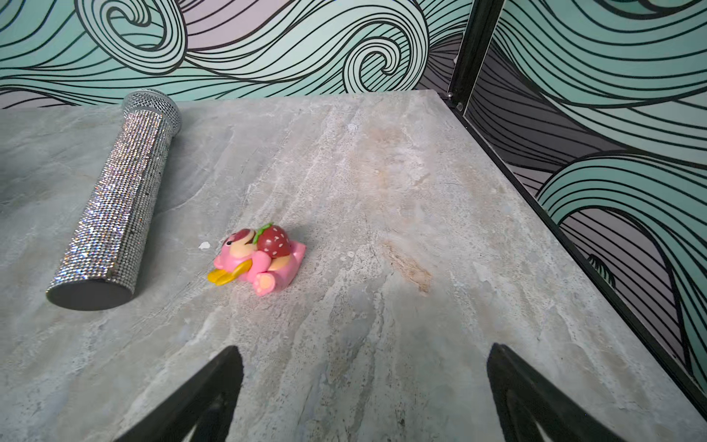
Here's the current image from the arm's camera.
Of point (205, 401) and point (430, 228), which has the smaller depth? point (205, 401)
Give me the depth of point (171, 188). approximately 24.5 centimeters
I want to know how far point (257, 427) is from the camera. approximately 13.7 centimeters
